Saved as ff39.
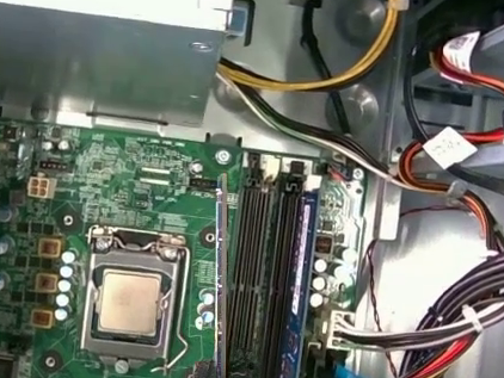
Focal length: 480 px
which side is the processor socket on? left
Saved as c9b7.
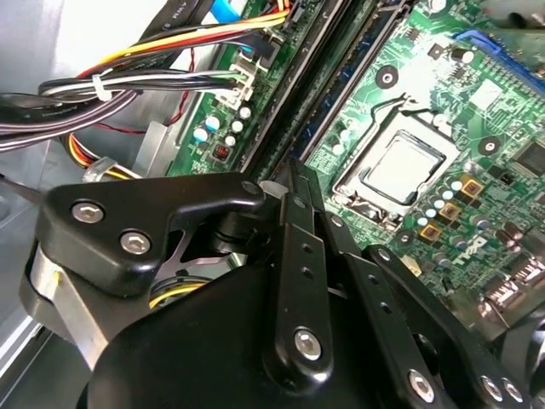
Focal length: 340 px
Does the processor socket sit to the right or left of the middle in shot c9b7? right
